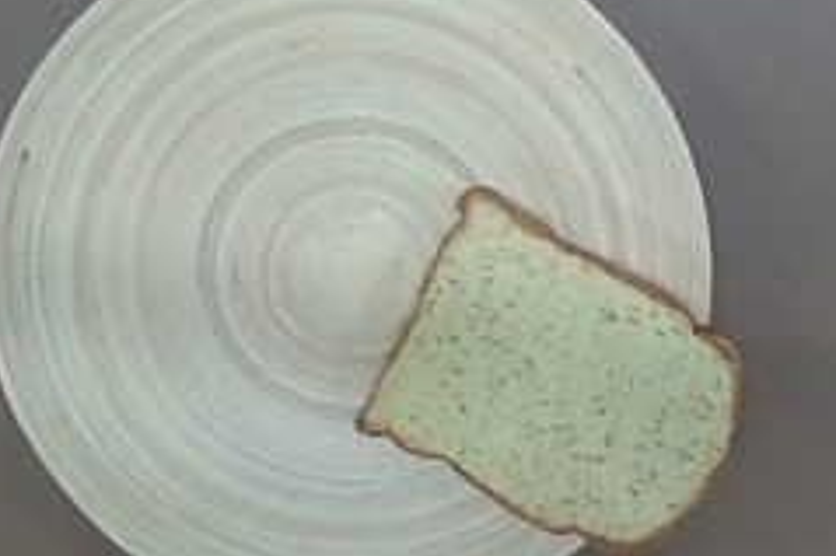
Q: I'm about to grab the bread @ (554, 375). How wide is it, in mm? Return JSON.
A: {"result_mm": 138}
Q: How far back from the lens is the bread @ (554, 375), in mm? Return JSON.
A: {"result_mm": 553}
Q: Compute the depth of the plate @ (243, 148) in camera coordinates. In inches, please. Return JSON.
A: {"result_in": 22.4}
